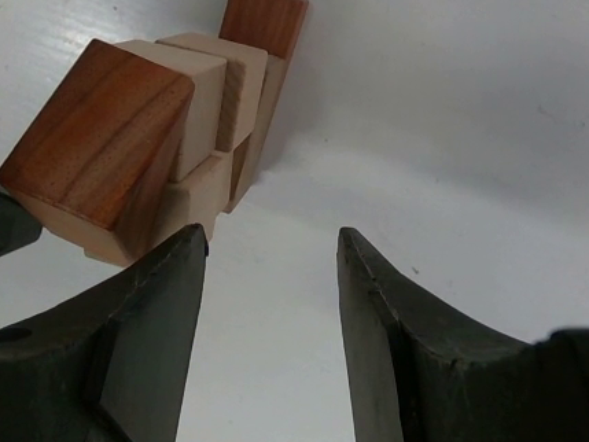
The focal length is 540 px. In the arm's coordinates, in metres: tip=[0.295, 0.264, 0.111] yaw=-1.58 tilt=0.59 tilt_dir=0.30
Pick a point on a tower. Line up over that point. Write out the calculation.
Tower: pixel (201, 94)
Spot straight below the gripper: (325, 146)
Error right in the image ≈ -0.017 m
Error up in the image ≈ 0.040 m
Image right, in the arm's axes = (cos(yaw), sin(yaw)) = (cos(-1.58), sin(-1.58)) = (-0.009, -1.000)
Image up, in the arm's axes = (-sin(yaw), cos(yaw)) = (1.000, -0.009)
Move = error right * image right + error up * image up = -0.017 * (-0.009, -1.000) + 0.040 * (1.000, -0.009) = (0.040, 0.017) m
Goal = tip + move = (0.295, 0.264) + (0.040, 0.017) = (0.335, 0.281) m
Distance to move = sqrt(0.040^2 + 0.017^2) = 0.043 m
Lined up before moving (within 0.02 m)? 0.043 >= 0.02, so no
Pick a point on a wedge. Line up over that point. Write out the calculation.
Wedge: pixel (99, 142)
Spot straight below the gripper: (325, 146)
Error right in the image ≈ -0.033 m
Error up in the image ≈ 0.033 m
Image right, in the arm's axes = (cos(yaw), sin(yaw)) = (cos(-1.58), sin(-1.58)) = (-0.009, -1.000)
Image up, in the arm's axes = (-sin(yaw), cos(yaw)) = (1.000, -0.009)
Move = error right * image right + error up * image up = -0.033 * (-0.009, -1.000) + 0.033 * (1.000, -0.009) = (0.033, 0.033) m
Goal = tip + move = (0.295, 0.264) + (0.033, 0.033) = (0.328, 0.297) m
Distance to move = sqrt(0.033^2 + 0.033^2) = 0.047 m
Lined up before moving (within 0.02 m)? 0.047 >= 0.02, so no
